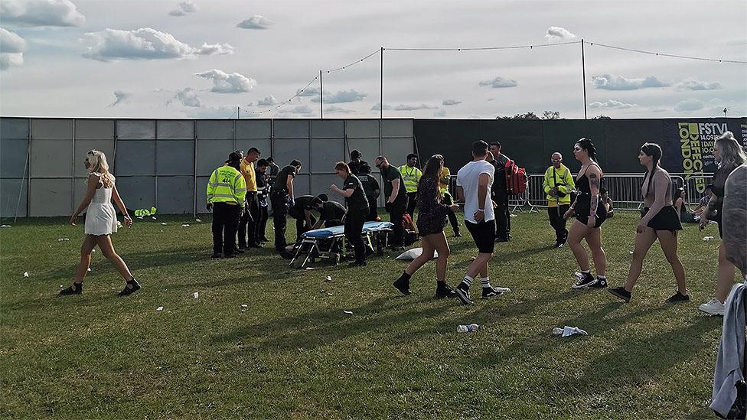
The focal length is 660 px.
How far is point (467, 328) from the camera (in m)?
6.141
